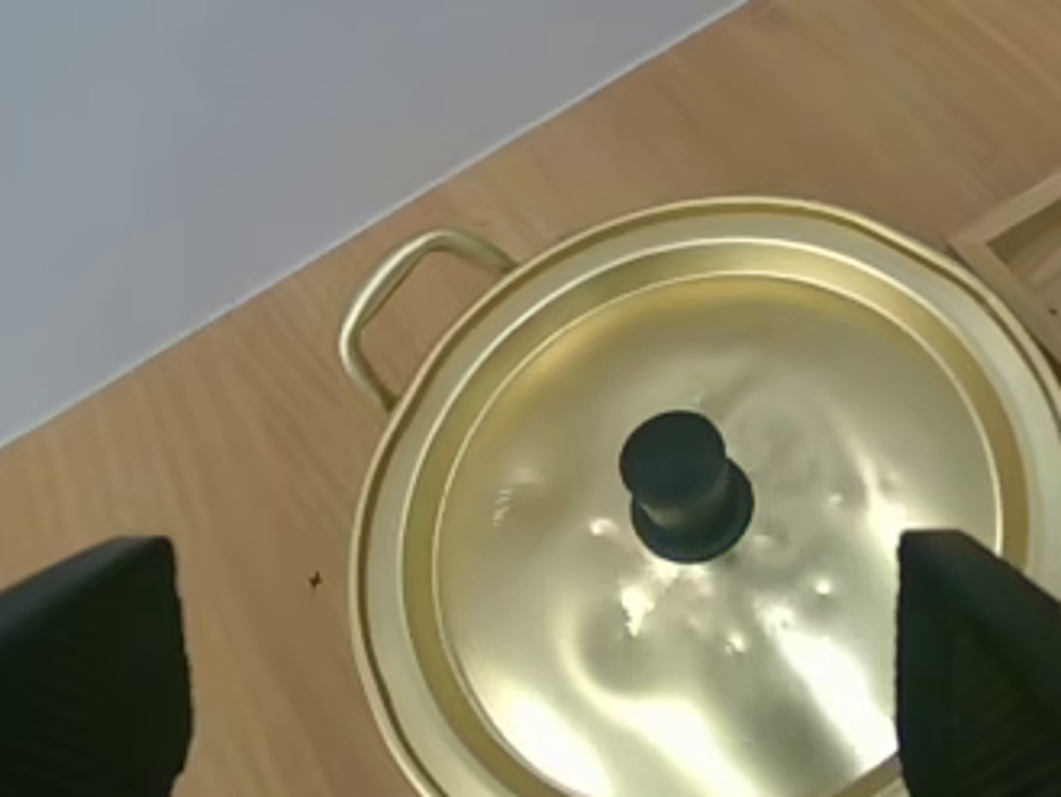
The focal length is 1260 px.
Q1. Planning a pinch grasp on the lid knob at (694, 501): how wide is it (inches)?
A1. 0.9 inches

